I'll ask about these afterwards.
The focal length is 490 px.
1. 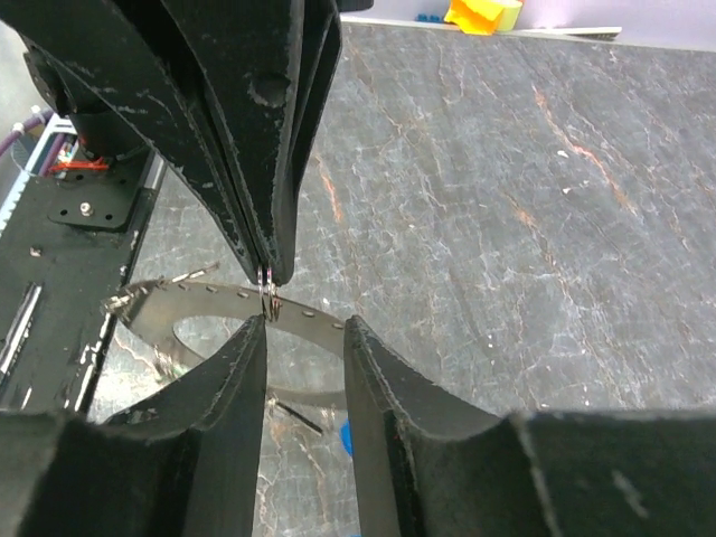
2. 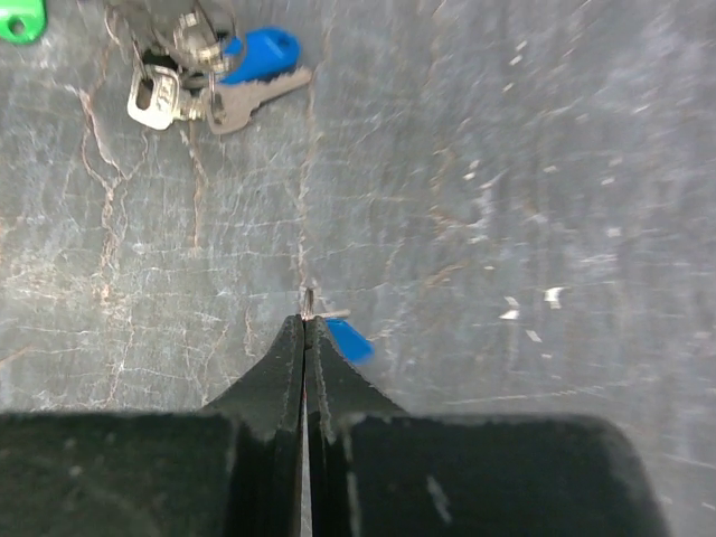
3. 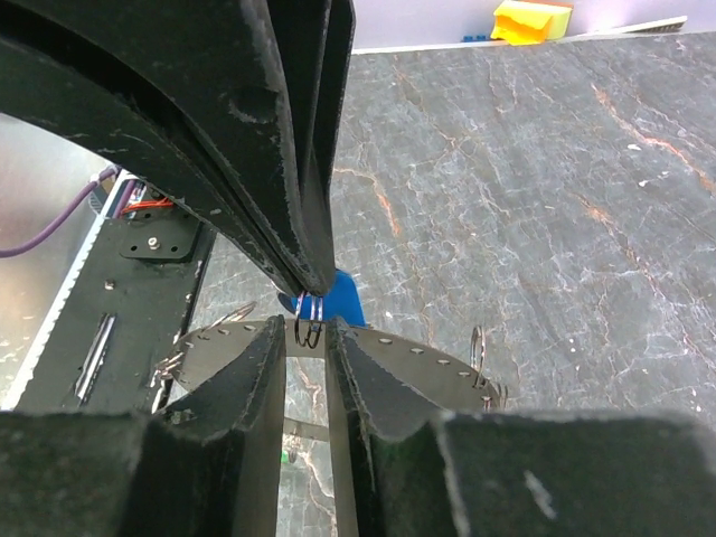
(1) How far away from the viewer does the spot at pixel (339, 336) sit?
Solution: 12.4 centimetres.
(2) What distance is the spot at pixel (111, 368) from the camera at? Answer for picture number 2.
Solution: 20.7 centimetres.
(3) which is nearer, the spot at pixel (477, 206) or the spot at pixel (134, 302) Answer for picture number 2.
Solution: The spot at pixel (134, 302).
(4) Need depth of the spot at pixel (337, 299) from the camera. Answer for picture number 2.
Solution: 23.0 centimetres.
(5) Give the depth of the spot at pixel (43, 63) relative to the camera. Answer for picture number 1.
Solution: 32.1 centimetres.
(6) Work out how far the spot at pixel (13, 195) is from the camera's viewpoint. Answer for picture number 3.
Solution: 49.2 centimetres.
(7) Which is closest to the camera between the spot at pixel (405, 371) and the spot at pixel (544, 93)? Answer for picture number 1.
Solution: The spot at pixel (405, 371).
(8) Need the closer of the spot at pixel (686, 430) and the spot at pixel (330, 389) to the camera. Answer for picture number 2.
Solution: The spot at pixel (330, 389).
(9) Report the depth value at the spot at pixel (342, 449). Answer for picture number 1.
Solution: 33.3 centimetres.
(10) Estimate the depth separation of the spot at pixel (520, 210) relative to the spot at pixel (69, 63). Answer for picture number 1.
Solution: 37.6 centimetres.
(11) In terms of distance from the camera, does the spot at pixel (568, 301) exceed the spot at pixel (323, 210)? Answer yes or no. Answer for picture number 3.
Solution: Yes.
